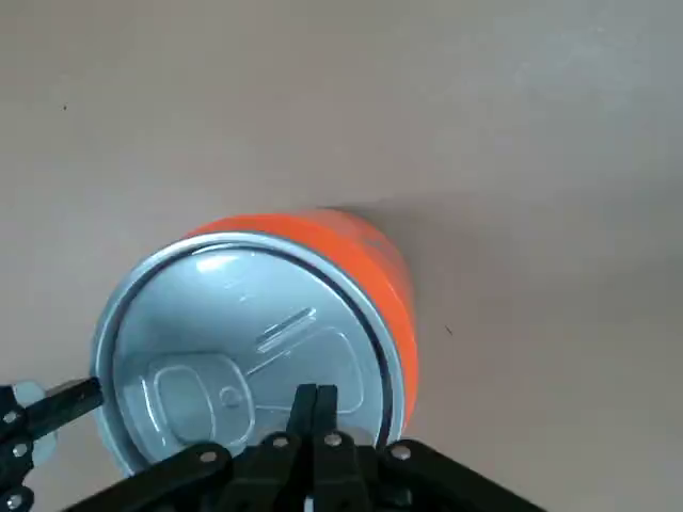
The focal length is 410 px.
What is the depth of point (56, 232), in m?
0.44
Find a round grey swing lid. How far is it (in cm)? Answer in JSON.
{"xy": [228, 320], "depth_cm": 19.9}
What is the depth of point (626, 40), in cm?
34.7
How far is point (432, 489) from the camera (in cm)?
8.9
